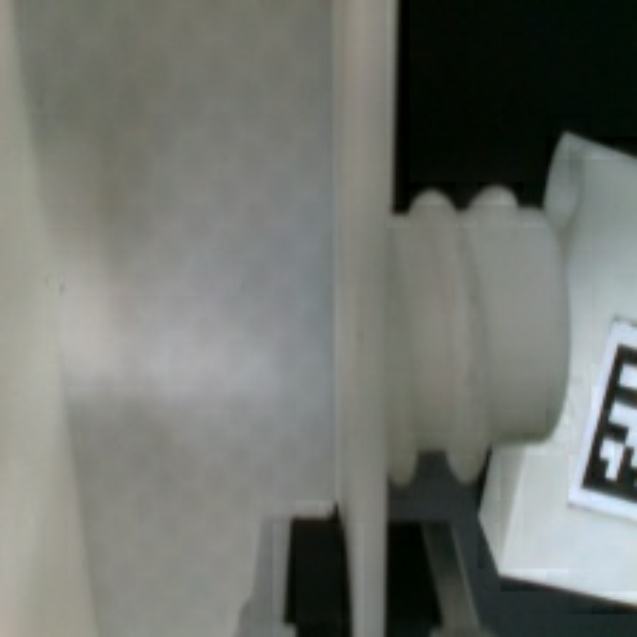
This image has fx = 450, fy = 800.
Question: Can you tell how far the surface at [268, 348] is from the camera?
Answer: 0.10 metres

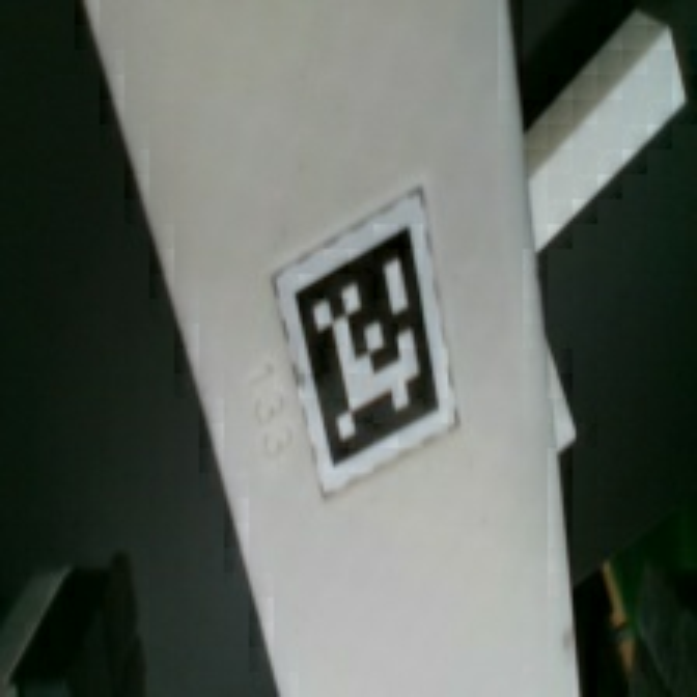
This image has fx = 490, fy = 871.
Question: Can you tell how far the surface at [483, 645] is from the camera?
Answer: 0.10 metres

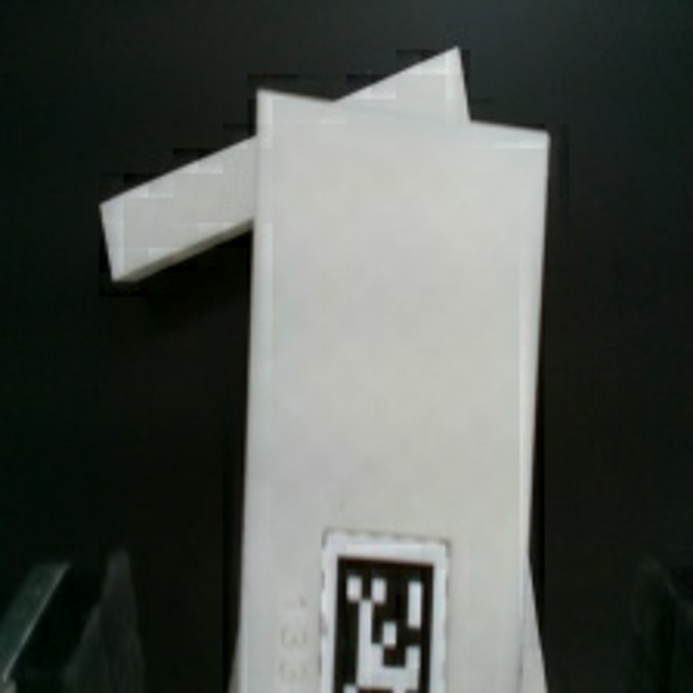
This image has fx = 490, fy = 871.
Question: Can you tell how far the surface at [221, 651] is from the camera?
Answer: 0.26 metres

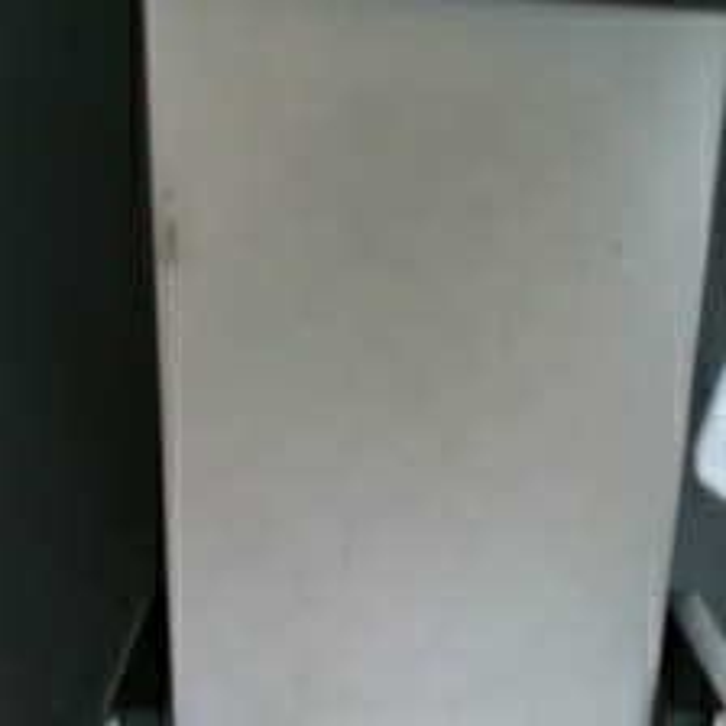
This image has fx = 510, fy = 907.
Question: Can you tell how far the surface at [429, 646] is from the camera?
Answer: 0.07 metres

